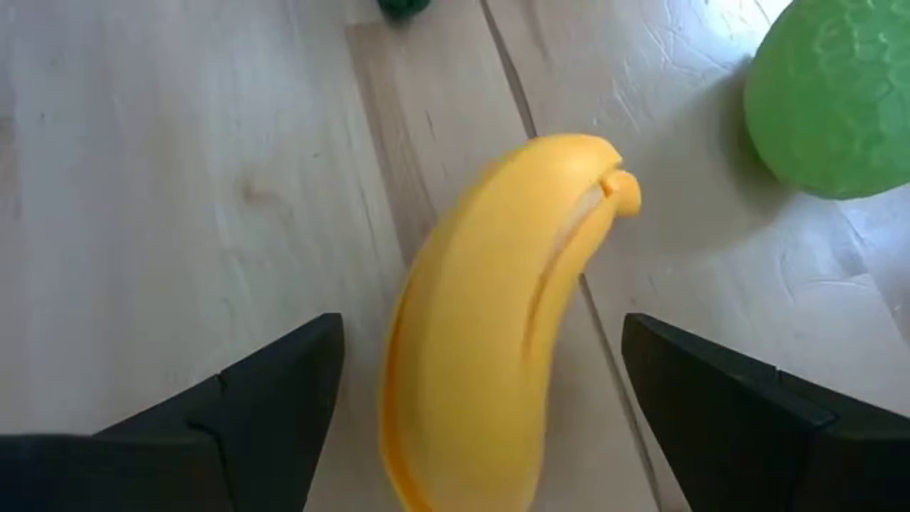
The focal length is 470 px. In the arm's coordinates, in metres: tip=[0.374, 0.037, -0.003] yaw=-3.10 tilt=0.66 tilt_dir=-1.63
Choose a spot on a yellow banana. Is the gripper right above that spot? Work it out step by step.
Yellow banana: at (509, 246)
Where the gripper would land: (497, 333)
Gap right in the image ~ -0.001 m
Gap up in the image ~ 0.013 m
Image right, in the arm's axes = (cos(yaw), sin(yaw)) = (cos(-3.10), sin(-3.10)) = (-0.999, -0.042)
Image up, in the arm's axes = (-sin(yaw), cos(yaw)) = (0.042, -0.999)
Move = gap right * image right + gap up * image up = -0.001 * (-0.999, -0.042) + 0.013 * (0.042, -0.999) = (0.002, -0.013) m
Target = tip + move = (0.374, 0.037) + (0.002, -0.013) = (0.376, 0.024) m
Distance to move = sqrt(0.002**2 + (-0.013)**2) = 0.013 m
Lined up (within 0.02 m)? 0.013 < 0.02, so yes
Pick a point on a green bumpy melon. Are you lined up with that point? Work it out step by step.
Green bumpy melon: at (829, 73)
Where the gripper would land: (497, 333)
Gap right in the image ~ 0.075 m
Gap up in the image ~ 0.058 m
Image right, in the arm's axes = (cos(yaw), sin(yaw)) = (cos(-3.10), sin(-3.10)) = (-0.999, -0.042)
Image up, in the arm's axes = (-sin(yaw), cos(yaw)) = (0.042, -0.999)
Move = gap right * image right + gap up * image up = 0.075 * (-0.999, -0.042) + 0.058 * (0.042, -0.999) = (-0.072, -0.061) m
Target = tip + move = (0.374, 0.037) + (-0.072, -0.061) = (0.302, -0.024) m
Distance to move = sqrt((-0.072)**2 + (-0.061)**2) = 0.094 m
Lined up (within 0.02 m)? 0.094 >= 0.02, so no
